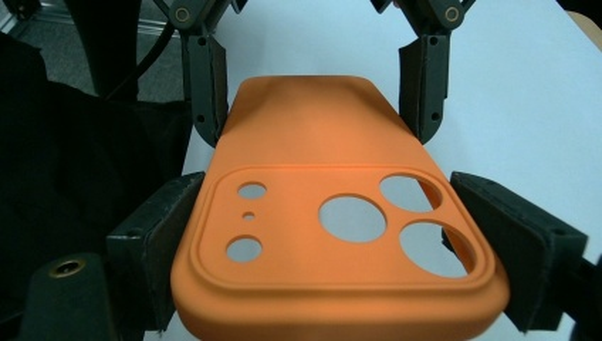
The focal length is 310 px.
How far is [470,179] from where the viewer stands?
0.272 ft

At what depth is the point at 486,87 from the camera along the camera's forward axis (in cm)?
32.6

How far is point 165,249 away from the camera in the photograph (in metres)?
0.065

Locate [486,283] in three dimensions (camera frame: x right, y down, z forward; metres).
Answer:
(0.037, 0.022, 0.061)

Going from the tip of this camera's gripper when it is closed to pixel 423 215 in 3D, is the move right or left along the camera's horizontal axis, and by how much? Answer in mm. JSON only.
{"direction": "right", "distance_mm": 21}

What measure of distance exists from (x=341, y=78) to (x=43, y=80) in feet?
0.801

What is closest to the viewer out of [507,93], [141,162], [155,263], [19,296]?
[155,263]

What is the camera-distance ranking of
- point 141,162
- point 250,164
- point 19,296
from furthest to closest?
1. point 141,162
2. point 19,296
3. point 250,164

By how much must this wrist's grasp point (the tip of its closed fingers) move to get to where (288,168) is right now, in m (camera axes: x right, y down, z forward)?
(-0.012, -0.007, -0.026)

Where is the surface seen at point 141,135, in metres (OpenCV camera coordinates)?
(-0.162, -0.035, 0.313)

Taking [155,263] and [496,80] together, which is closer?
[155,263]

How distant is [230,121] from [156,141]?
0.793 feet

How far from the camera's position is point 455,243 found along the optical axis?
74mm

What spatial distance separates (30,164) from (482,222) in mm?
253

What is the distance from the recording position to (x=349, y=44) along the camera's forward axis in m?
0.324

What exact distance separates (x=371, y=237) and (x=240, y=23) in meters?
0.248

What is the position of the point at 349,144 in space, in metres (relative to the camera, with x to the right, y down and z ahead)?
(0.016, -0.008, 0.098)

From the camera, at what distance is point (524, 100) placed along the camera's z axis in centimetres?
32.6

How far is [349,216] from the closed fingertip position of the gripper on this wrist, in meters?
0.105

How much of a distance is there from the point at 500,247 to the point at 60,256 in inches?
9.17

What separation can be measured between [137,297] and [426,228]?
0.651 ft

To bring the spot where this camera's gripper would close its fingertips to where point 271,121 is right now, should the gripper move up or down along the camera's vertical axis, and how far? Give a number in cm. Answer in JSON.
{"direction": "up", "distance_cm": 2.4}

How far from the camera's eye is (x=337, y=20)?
345 mm

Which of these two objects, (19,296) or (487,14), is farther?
(487,14)

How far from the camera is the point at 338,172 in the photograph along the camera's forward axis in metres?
0.086

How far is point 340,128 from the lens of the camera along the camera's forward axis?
4.22 inches

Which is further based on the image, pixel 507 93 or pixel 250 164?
pixel 507 93
